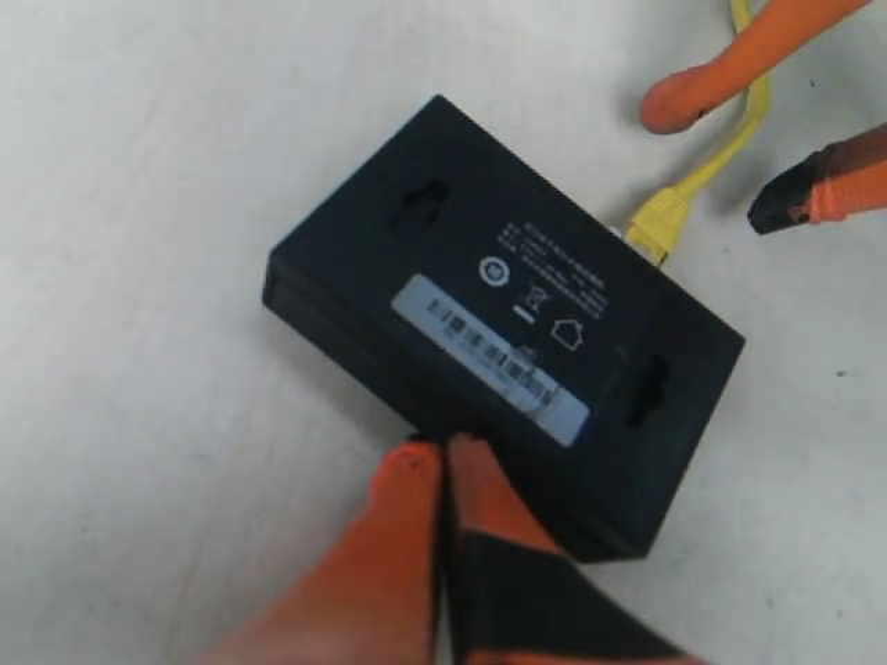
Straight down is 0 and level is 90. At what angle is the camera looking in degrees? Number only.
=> 27
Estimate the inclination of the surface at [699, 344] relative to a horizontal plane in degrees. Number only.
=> 6
